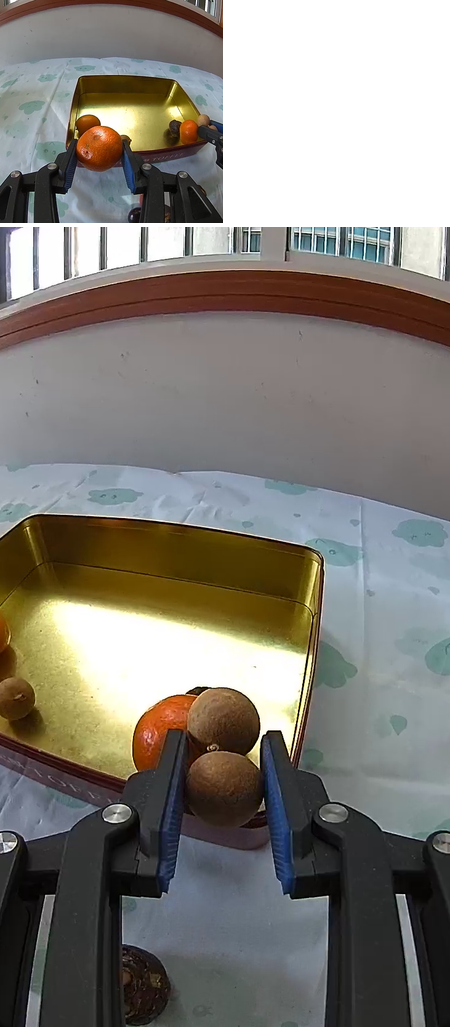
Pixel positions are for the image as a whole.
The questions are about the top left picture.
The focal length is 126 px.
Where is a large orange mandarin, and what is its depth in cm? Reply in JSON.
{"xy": [99, 148], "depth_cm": 9.4}
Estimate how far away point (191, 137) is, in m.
0.151
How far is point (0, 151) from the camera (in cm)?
17.9
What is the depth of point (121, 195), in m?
0.144
